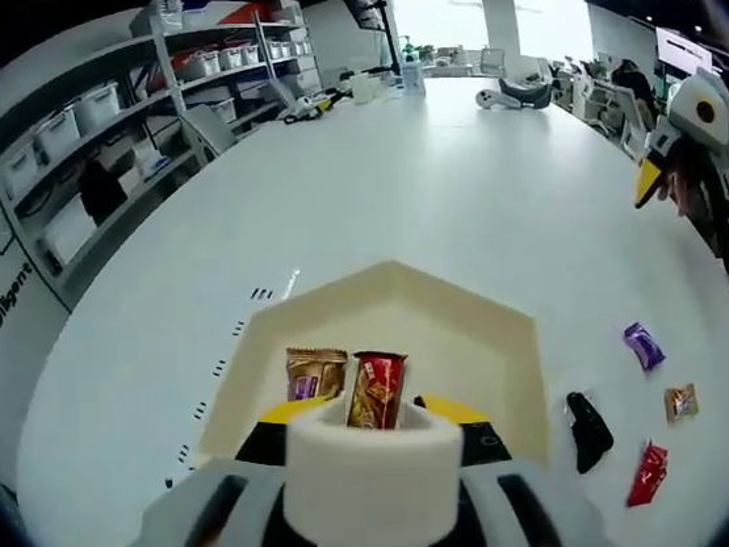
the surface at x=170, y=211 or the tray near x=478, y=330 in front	The tray near x=478, y=330.
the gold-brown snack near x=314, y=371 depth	0.164 meters.
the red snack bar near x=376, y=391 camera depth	0.148 meters.
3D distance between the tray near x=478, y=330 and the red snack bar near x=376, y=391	0.076 meters.
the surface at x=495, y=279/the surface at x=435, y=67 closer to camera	The surface at x=495, y=279.
